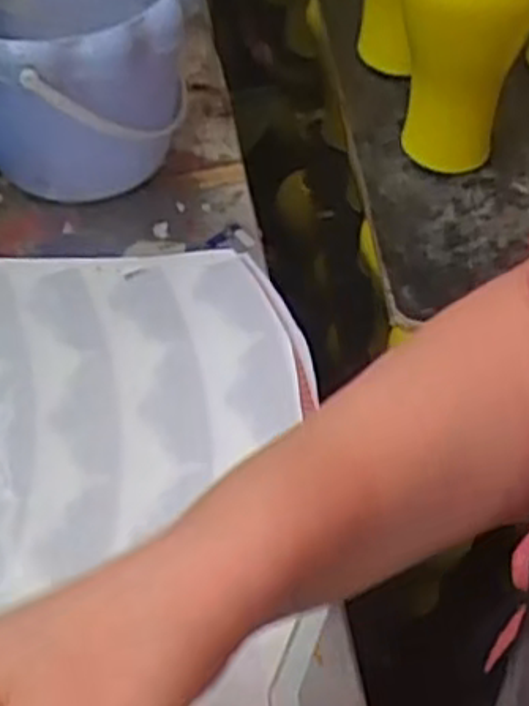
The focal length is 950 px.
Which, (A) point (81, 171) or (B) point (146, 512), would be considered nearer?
(B) point (146, 512)

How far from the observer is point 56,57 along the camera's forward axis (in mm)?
510

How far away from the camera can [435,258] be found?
682 millimetres

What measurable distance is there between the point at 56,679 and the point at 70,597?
1.02 inches

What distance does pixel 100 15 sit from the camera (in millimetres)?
639

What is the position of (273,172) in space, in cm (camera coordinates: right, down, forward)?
(1.5, -21.4, 121.7)

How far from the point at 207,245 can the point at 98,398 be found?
131mm

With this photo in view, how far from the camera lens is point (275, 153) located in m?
1.192

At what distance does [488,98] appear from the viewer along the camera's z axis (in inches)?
29.31

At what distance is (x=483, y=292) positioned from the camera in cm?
39.8

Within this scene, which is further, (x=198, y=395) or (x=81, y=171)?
(x=81, y=171)

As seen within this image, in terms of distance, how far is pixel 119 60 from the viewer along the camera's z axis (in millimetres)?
522

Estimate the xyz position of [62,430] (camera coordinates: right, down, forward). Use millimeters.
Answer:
(-101, 41, 497)

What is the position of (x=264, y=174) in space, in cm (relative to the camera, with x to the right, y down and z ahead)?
(0.4, -21.0, 120.7)

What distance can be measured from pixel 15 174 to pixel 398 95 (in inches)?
13.99

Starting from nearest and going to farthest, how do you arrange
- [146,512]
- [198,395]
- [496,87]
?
[146,512]
[198,395]
[496,87]

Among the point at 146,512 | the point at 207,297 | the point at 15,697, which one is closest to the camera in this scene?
the point at 15,697

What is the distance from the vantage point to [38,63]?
509 millimetres

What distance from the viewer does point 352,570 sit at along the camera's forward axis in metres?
0.331

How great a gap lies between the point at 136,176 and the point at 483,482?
338mm

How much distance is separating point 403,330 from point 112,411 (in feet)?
0.748

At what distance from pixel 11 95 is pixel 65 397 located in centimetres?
15.2

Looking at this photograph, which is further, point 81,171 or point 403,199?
point 403,199
